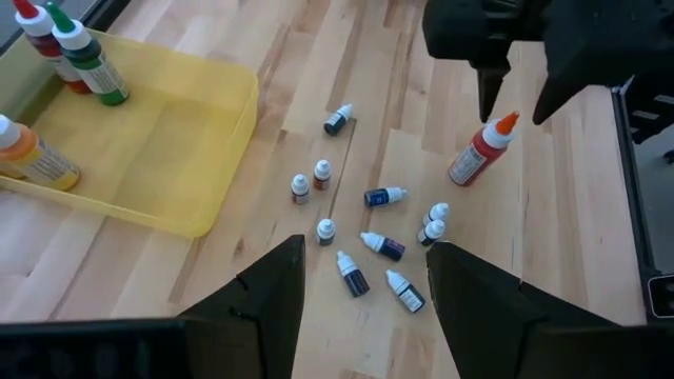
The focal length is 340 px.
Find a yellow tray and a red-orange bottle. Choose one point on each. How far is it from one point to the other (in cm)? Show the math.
Yellow tray: pixel (155, 147), depth ≈ 39.2 cm
Red-orange bottle: pixel (488, 146), depth ≈ 34.6 cm
Gap in the image plane ≈ 36.4 cm
Depth gap = 39.2 - 34.6 = 4.6 cm
Straight-line distance = √(gap in the image plane² + depth gap²) = √(36.4² + 4.6²) = 36.7 cm
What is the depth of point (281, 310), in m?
0.07
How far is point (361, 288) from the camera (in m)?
0.34
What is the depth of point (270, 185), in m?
0.39
